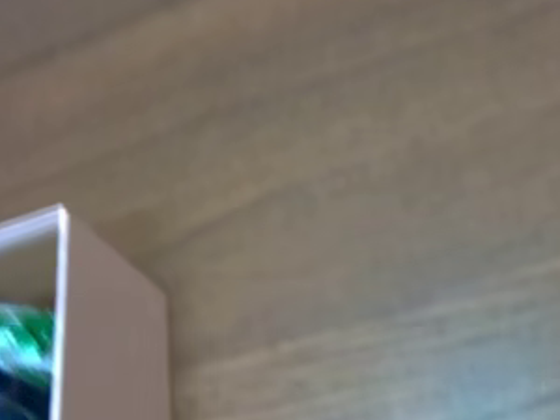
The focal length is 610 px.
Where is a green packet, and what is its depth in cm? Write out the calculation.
Pixel: (8, 338)
Opposite edges: (3, 368), (17, 304)
Apparent size = √((17 − 3)² + (368 − 304)²) = 66 px
Actual size ≈ 3.3 cm
Depth = focal length × actual size ÷ apparent size = 610 × 3.3 ÷ 66 = 30.5 cm
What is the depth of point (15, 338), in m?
0.296
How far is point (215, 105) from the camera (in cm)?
47.3
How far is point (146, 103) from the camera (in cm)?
49.5
